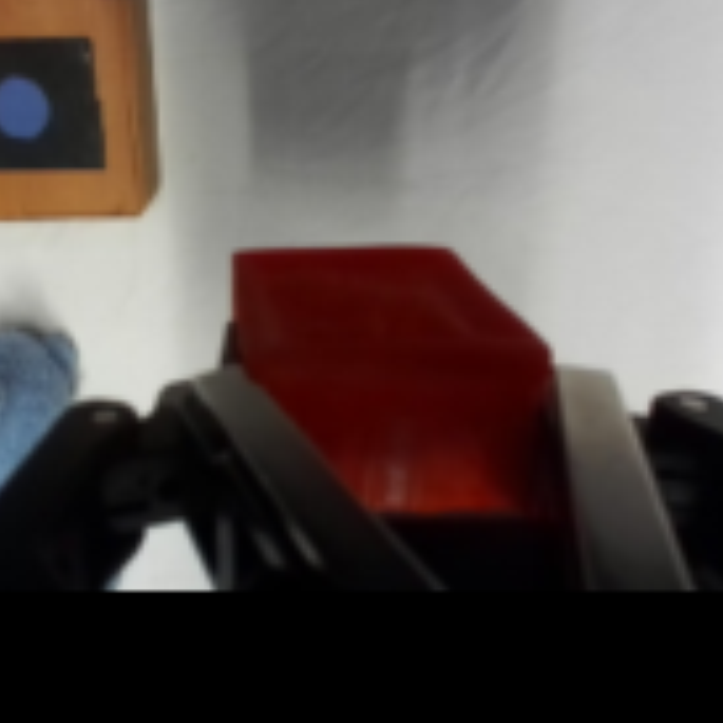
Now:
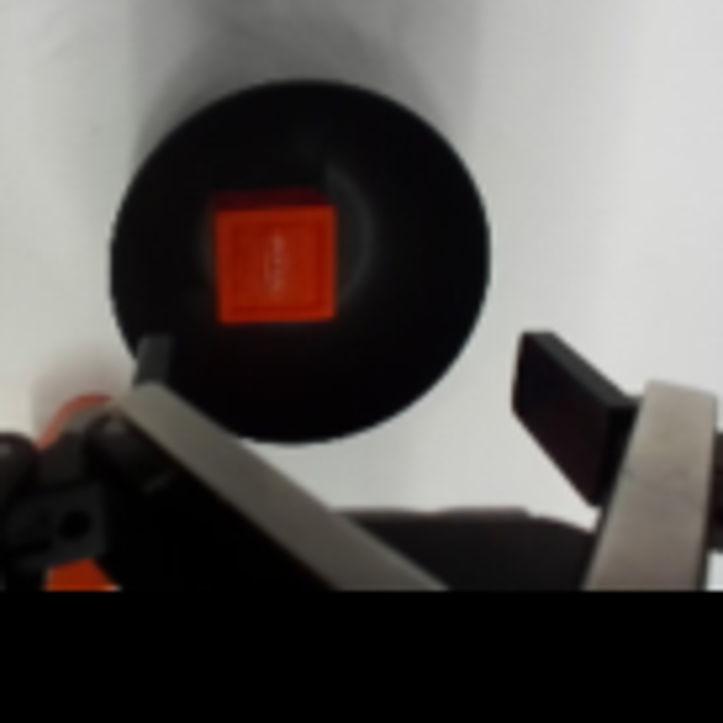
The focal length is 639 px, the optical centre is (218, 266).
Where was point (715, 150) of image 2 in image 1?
out of view
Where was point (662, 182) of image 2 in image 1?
out of view
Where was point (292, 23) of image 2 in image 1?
hidden
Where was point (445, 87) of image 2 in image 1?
hidden
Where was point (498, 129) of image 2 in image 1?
out of view
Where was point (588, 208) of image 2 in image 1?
out of view
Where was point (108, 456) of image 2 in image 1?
on the gripper
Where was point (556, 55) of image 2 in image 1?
out of view
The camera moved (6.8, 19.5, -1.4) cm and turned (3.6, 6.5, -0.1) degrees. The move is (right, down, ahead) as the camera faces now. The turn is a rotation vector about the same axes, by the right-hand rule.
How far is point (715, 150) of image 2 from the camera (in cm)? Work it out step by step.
In image 1: out of view, so can't triangulate
Depth ≈ 34.3 cm
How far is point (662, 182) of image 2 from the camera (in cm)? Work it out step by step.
In image 1: out of view, so can't triangulate
Depth ≈ 34.6 cm
